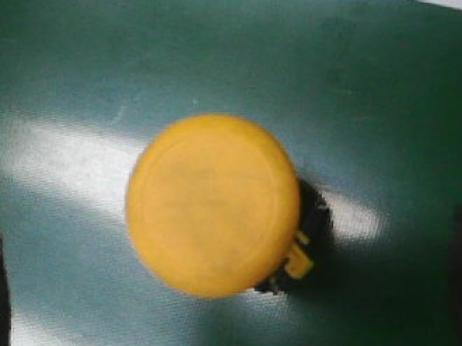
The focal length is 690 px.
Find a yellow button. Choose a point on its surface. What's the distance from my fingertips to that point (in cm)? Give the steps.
Where the fingertips would meet: at (237, 270), depth ≈ 11.7 cm
Yellow button: at (213, 191), depth ≈ 14.6 cm
Ahead = object depth - fingertip depth = 14.6 - 11.7 = 2.9 cm
Right of the fingertips ≈ -0.4 cm
Down from the fingertips ≈ -0.9 cm
Total distance = sqrt(ahead^2 + right^2 + down^2) = sqrt(2.9^2 + (-0.4)^2 + (-0.9)^2) = 3.1 cm
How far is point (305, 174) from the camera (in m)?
0.21
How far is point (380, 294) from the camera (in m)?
0.20
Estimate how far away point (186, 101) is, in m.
0.23
